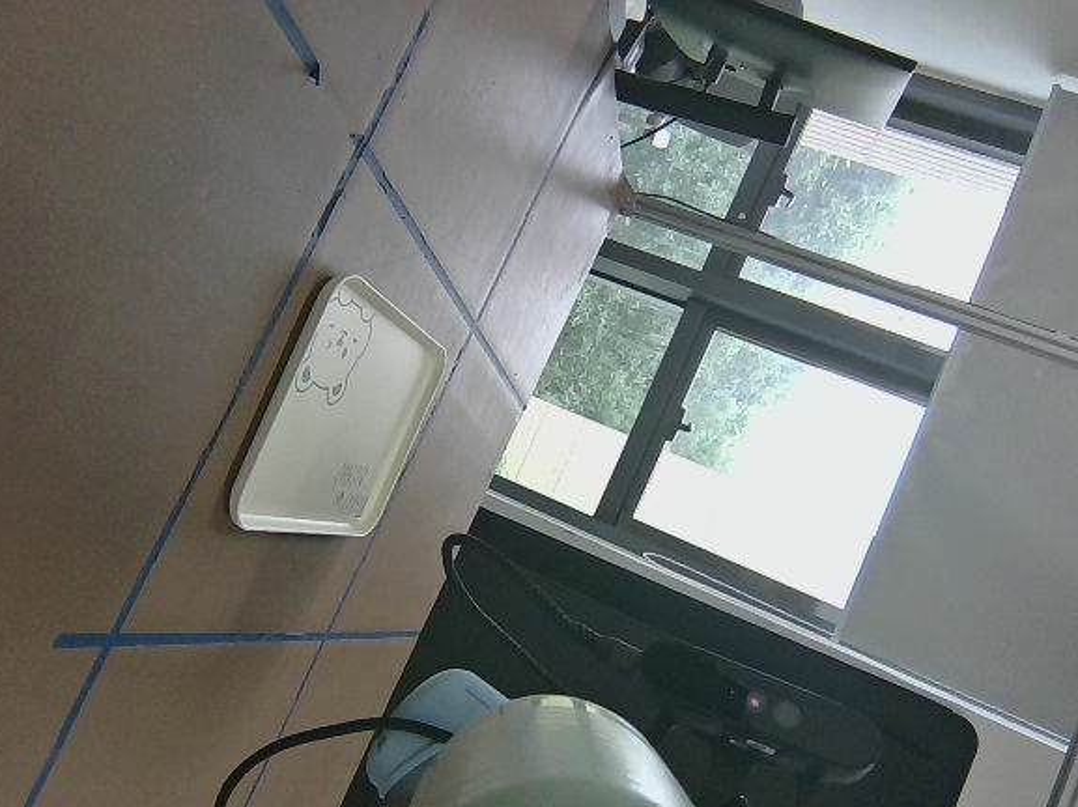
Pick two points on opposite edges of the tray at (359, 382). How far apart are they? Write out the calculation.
Real size ≈ 22.3 cm
Edge pixels: (292, 532), (394, 307)
Apparent size = √((394 - 292)² + (532 - 307)²) = 247 px
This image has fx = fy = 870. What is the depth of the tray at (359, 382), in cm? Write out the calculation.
Distance = focal length · real size / apparent size = 870 · 22.3 / 247 = 78.5 cm
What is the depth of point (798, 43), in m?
0.966
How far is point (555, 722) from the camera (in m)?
0.176
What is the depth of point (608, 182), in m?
1.339
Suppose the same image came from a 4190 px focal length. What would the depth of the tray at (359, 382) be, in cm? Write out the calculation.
Distance = focal length · real size / apparent size = 4190 · 22.3 / 247 = 378.3 cm
